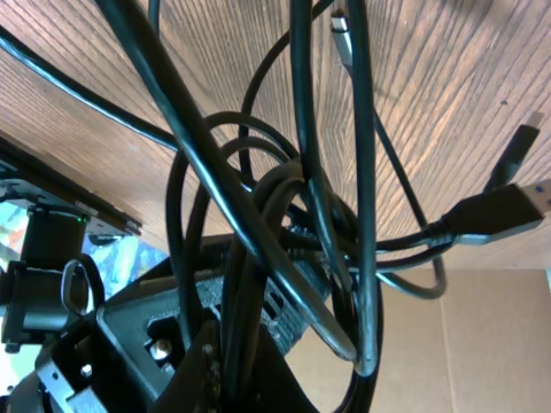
<question>What's the camera-distance offset of pixel [488, 360] beyond pixel [94, 177] in centimeters? Answer in JSON.</question>
<answer>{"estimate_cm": 42.7}</answer>
<question>From this vantage point, how far off is pixel [115, 86] in centimeters? Answer in JSON.</question>
<answer>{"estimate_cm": 24.2}</answer>
<question>How far off is pixel [445, 62] from whoever took this picture in centimeters? Answer in JSON.</question>
<answer>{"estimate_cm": 22.5}</answer>
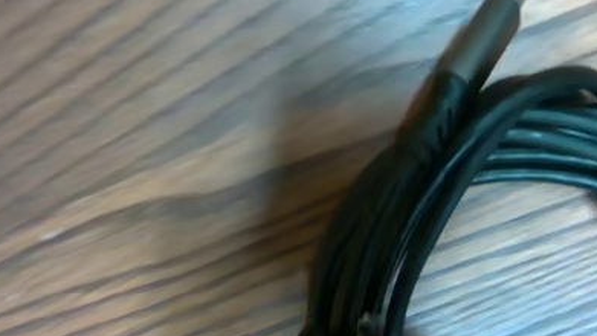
<question>From this vantage point, how far off is pixel [321, 278] in centimeters? Answer in JSON.</question>
<answer>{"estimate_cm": 11.3}</answer>
<question>How far off is pixel [58, 257] from whoever took this picture in centimeters? Answer in JSON.</question>
<answer>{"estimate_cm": 13.2}</answer>
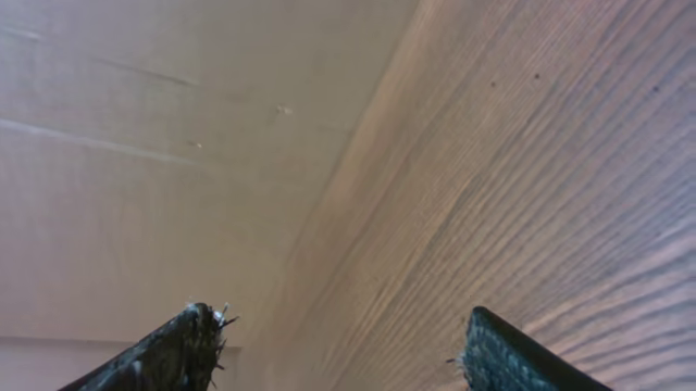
<question>From this vantage point, how far off is pixel [337, 47] in centimeters? Answer in JSON.</question>
<answer>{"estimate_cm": 46.5}</answer>
<question>How far off is pixel [328, 87] from whoever took this picture in centimeters? Answer in JSON.</question>
<answer>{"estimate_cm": 50.4}</answer>
